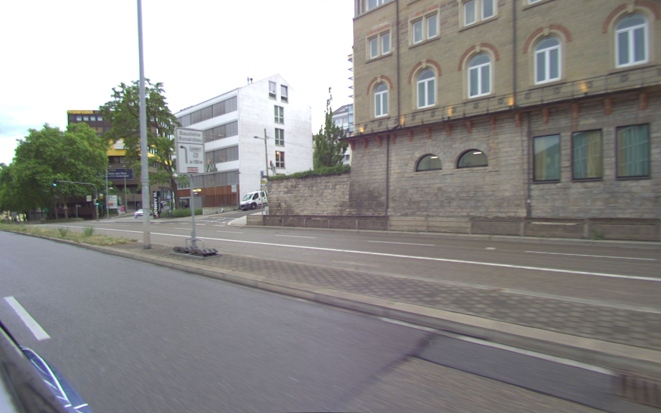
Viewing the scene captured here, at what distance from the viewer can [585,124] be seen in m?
15.9

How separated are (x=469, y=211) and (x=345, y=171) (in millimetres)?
9497

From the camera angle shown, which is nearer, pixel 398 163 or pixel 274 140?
pixel 398 163

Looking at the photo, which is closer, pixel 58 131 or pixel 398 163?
pixel 398 163

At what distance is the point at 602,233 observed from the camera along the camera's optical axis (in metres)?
12.5

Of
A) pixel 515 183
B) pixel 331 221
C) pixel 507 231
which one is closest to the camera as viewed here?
pixel 507 231

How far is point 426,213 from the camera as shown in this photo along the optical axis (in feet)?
55.7

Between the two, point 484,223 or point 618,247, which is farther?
point 484,223

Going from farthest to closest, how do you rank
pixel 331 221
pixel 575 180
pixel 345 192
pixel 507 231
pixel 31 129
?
1. pixel 31 129
2. pixel 345 192
3. pixel 331 221
4. pixel 575 180
5. pixel 507 231

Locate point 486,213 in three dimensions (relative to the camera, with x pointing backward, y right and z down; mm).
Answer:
(-18475, 8677, 425)

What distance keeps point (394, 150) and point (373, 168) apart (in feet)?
6.23

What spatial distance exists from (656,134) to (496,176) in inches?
247

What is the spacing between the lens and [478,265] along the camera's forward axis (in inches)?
310

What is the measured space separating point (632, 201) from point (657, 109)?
378 centimetres

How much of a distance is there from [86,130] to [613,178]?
82420mm

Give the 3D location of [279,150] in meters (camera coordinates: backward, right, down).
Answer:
(-51.67, -6.92, -8.00)

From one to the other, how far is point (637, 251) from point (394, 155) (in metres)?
14.0

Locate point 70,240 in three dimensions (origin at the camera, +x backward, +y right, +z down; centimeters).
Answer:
(-1543, -1148, 152)

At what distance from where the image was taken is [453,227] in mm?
16112

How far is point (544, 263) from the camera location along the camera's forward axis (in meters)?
8.01

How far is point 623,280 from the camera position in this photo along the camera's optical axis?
608 centimetres

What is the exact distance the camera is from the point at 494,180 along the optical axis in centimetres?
1827

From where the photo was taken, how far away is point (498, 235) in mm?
14373
